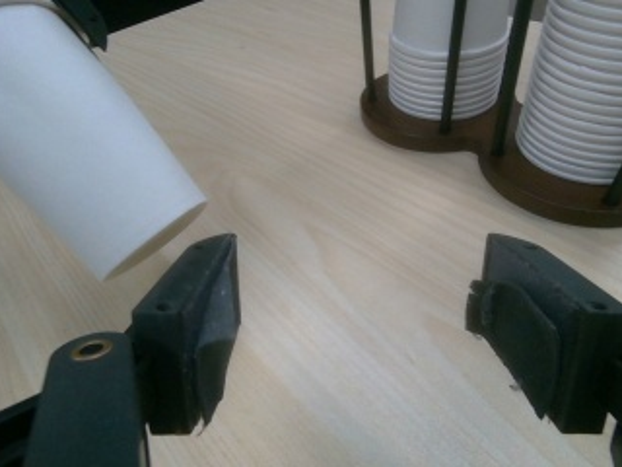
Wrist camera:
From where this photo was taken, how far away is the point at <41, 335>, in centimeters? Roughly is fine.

21

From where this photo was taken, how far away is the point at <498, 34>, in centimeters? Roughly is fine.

24

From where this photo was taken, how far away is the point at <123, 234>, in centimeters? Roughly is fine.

15

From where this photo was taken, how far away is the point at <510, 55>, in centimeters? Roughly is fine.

20

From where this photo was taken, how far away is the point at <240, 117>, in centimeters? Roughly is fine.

33

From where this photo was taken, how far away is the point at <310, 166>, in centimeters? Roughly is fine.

28

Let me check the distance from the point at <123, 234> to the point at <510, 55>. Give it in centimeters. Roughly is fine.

19

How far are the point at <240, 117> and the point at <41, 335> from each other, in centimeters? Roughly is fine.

20

